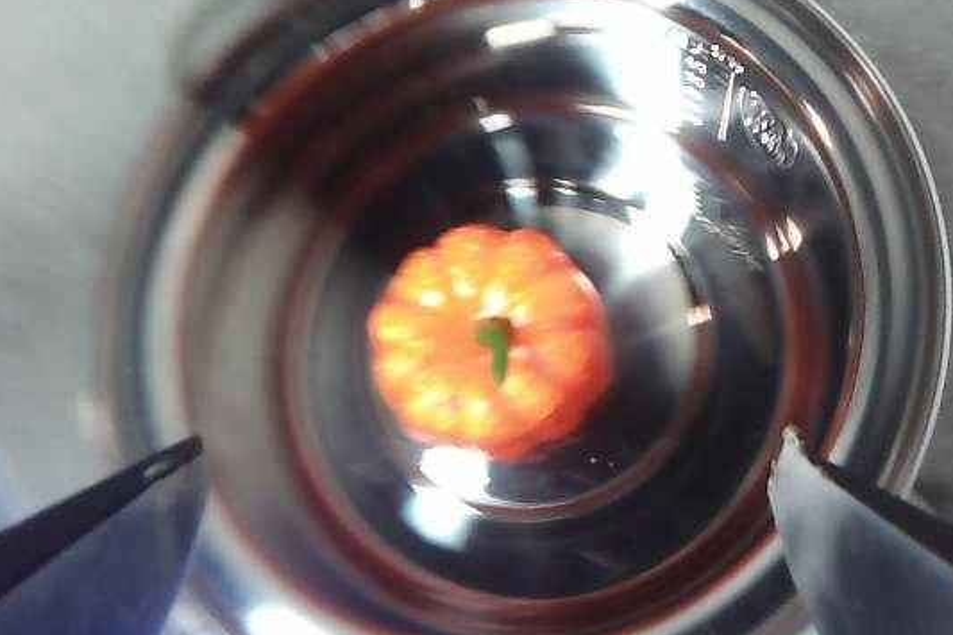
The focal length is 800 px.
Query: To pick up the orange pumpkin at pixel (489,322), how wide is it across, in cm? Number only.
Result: 7.4
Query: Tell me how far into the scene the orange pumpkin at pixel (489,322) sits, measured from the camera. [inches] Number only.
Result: 9.6
